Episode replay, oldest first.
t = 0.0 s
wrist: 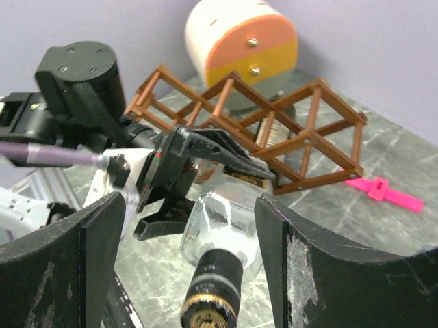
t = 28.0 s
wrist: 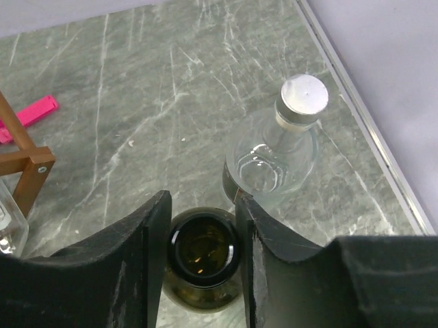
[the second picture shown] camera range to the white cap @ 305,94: 20.0 centimetres
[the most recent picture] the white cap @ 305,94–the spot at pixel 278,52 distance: 33.4 centimetres
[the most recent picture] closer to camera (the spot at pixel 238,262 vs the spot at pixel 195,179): The spot at pixel 238,262
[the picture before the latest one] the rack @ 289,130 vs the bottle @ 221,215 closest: The bottle
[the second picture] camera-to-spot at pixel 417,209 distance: 42.6 centimetres
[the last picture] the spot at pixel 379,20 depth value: 43.2 centimetres
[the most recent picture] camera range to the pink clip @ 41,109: 43.7 centimetres
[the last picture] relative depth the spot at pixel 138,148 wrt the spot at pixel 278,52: -6.9 centimetres
